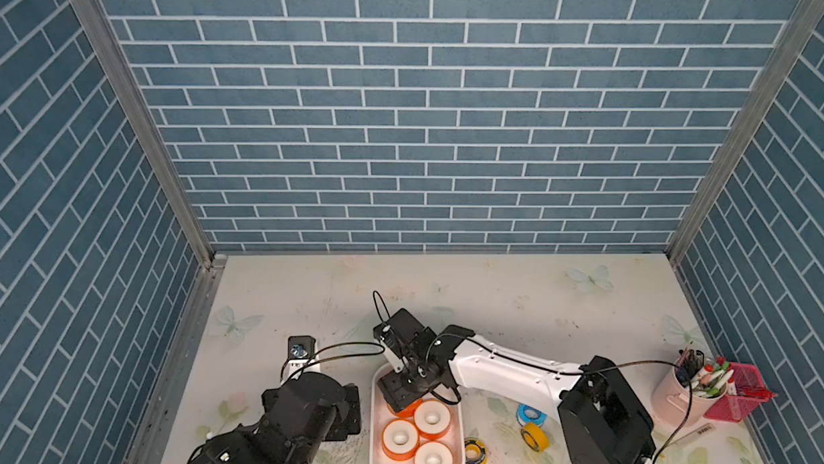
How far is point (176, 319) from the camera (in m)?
1.146
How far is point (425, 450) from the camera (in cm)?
89.0
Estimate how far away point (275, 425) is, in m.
0.533
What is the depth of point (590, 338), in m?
1.085
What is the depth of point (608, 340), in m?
1.078
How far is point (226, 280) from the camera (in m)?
1.191
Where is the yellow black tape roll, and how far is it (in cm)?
(475, 450), 90.8 cm
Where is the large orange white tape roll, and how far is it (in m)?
(400, 438), 0.919 m
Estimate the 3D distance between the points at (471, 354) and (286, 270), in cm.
70.2
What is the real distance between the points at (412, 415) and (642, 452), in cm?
44.8
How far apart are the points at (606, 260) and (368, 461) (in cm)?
79.9
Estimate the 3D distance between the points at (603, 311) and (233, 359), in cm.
83.2
